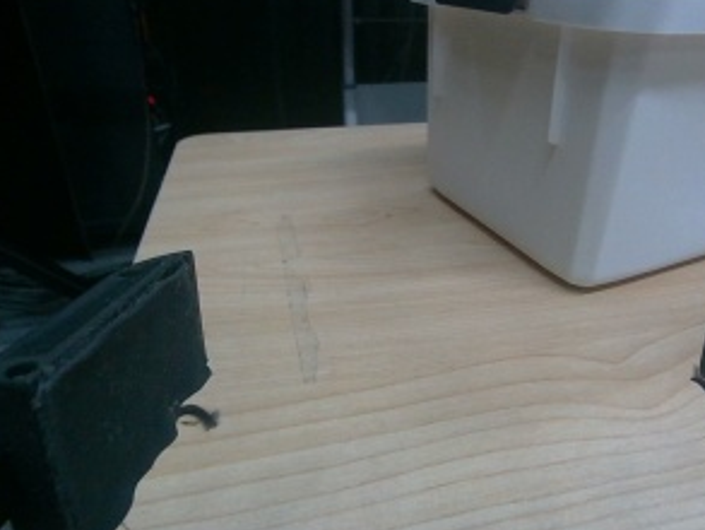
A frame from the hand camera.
Q: What depth does the camera see pixel [482, 430] at?
A: 17.6cm
Q: Ranking pixel [58, 239] and pixel [684, 124] by distance from the camera, which comes out farther?
A: pixel [58, 239]
Q: Calculate the distance from pixel [58, 239] to pixel [410, 234].
A: 119.4cm
Q: Pixel [626, 179] — depth?
A: 21.0cm
Q: Can you measure pixel [554, 155] to pixel [489, 193]?
A: 5.8cm
